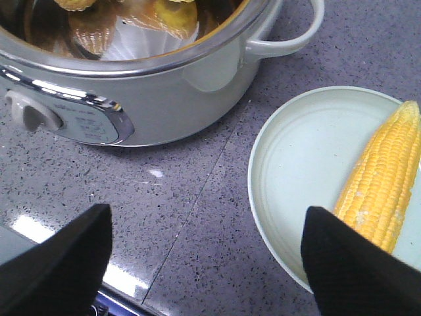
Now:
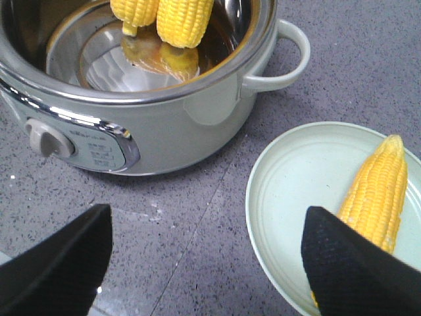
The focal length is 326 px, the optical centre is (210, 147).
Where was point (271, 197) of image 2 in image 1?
[275, 168]
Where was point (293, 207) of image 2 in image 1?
[297, 178]
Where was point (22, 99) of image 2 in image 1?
[0, 71]
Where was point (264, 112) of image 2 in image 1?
[269, 74]
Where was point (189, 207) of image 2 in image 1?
[189, 177]
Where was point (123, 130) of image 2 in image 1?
[113, 104]
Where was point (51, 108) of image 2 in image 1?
[33, 81]
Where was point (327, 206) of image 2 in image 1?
[333, 177]
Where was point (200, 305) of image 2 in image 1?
[200, 276]
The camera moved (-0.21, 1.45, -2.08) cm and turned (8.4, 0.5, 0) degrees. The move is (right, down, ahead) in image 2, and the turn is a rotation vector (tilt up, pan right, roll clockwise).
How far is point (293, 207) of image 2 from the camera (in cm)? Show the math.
Match in image 1: (297, 178)
Lens distortion: small
Without the rotation = (297, 178) rotated by (-8.4, -0.5, 0) degrees = (296, 227)
Parallax in y = 227 - 207 = 20 px
Pixels from centre = 227 - 147 = 80 px
Depth = (focal length * move down - pixels from centre * move ahead) / parallax = (326 * 1.45 - 80 * (-2.08)) / 20 = (472.7 - (-166.4)) / 20 = 639.1 / 20 = 32.0 cm
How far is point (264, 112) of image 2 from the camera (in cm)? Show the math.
Match in image 1: (269, 74)
Lens distortion: small
Without the rotation = (269, 74) rotated by (-8.4, -0.5, 0) degrees = (265, 123)
Parallax in y = 123 - 112 = 11 px
Pixels from centre = 123 - 147 = -24 px
Depth = (focal length * move down - pixels from centre * move ahead) / parallax = (326 * 1.45 - (-24) * (-2.08)) / 11 = (472.7 - 49.92) / 11 = 422.78 / 11 = 38.4 cm
